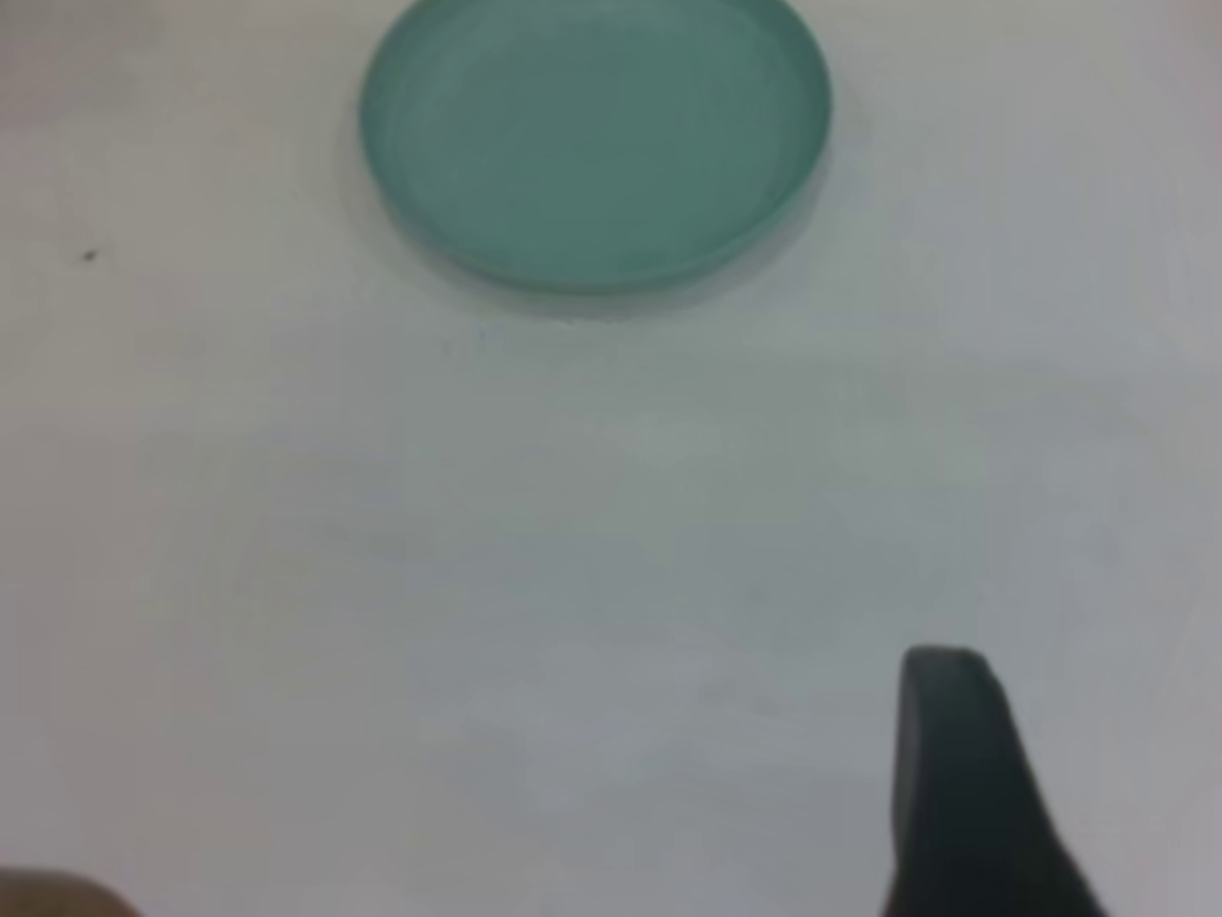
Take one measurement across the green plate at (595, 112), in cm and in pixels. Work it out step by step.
True span ~ 20.6 cm
Edges: (359, 116), (831, 116)
Apparent span = 831 - 359 = 472 px
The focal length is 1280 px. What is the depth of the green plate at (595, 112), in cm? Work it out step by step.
Depth = focal length * true span / apparent span = 1280 * 20.6 / 472 = 55.9 cm
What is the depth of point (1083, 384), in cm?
50.7
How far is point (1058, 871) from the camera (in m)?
0.086
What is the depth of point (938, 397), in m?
0.504
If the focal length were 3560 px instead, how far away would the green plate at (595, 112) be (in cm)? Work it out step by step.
Depth = focal length * true span / apparent span = 3560 * 20.6 / 472 = 155.4 cm
